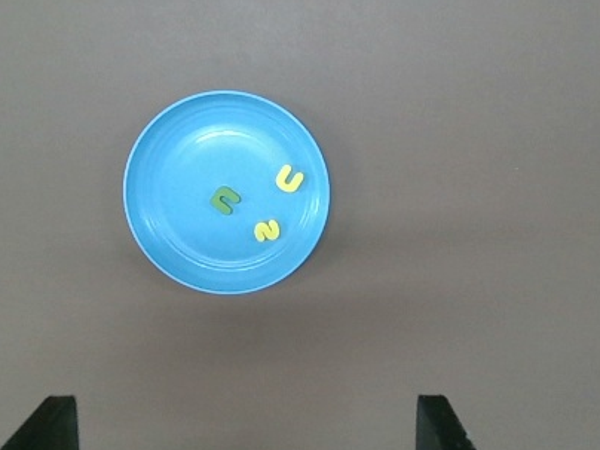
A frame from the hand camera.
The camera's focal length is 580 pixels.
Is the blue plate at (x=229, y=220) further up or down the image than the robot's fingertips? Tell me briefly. The blue plate at (x=229, y=220) is further up in the image.
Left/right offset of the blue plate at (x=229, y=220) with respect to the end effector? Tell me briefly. Approximately 46mm left.
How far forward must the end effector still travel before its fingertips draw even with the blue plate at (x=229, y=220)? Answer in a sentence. That'd be 411mm.
